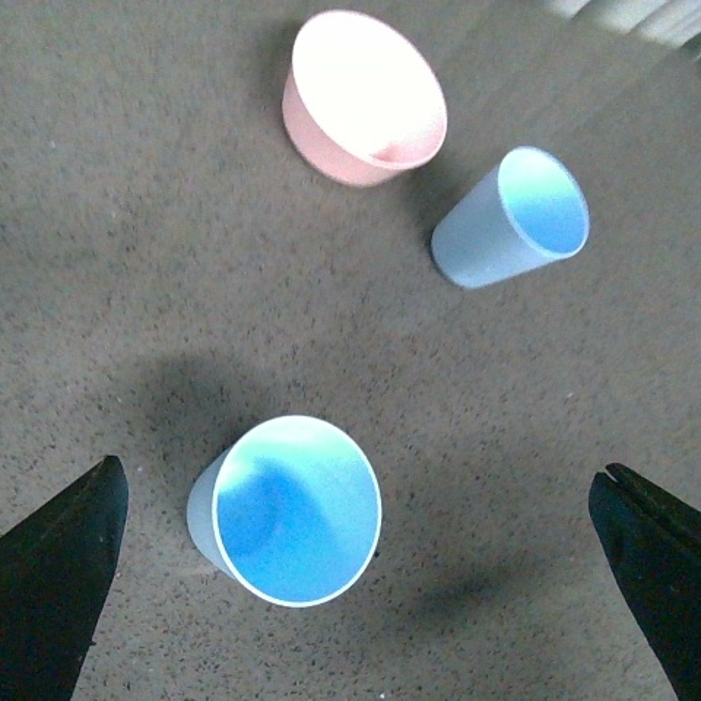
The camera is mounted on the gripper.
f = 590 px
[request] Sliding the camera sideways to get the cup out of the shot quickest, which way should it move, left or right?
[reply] left
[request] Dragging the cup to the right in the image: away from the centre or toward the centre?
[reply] away from the centre
